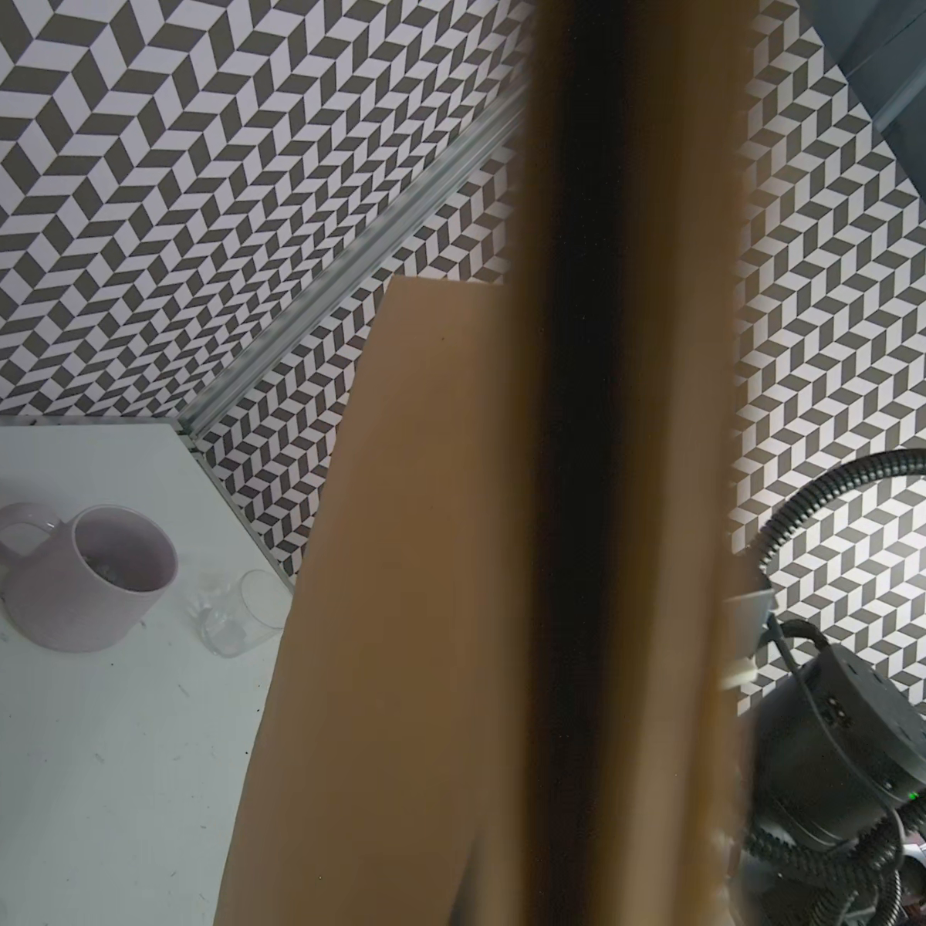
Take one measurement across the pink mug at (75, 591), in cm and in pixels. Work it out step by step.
True size ~ 11.6 cm
Edge pixels: (74, 653), (77, 513)
Size in pixels = sqrt((77 - 74)**2 + (653 - 513)**2) = 140 px
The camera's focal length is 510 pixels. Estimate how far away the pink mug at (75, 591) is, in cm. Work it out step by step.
Distance = focal length * true size / size in pixels = 510 * 11.6 / 140 = 42.3 cm
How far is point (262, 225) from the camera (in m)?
0.554
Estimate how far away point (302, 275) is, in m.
0.671
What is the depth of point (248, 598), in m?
0.562
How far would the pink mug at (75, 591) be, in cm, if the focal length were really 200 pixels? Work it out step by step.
Distance = focal length * true size / size in pixels = 200 * 11.6 / 140 = 16.6 cm
